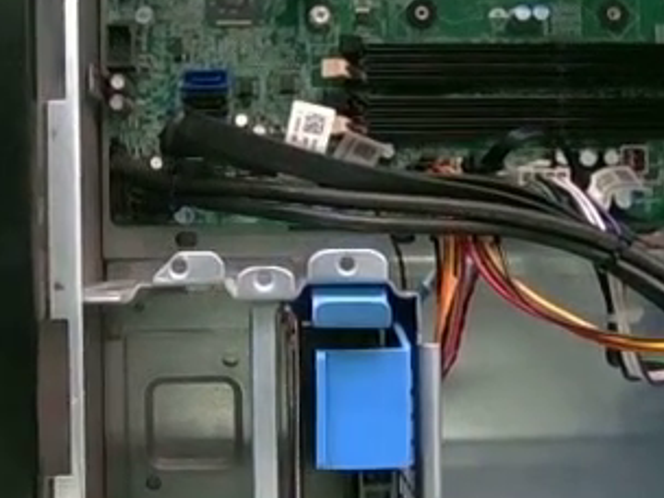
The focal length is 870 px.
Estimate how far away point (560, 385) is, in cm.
34.7
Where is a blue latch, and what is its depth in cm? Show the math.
Location: (361, 383)
Edge pixels: (359, 286), (367, 469)
Size in pixels = sqrt((367 - 359)^2 + (469 - 286)^2) = 183 px
True size: about 4.0 cm
Depth = focal length * true size / size in pixels = 870 * 4.0 / 183 = 19.0 cm
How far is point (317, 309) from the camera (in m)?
0.184
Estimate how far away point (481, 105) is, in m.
0.322
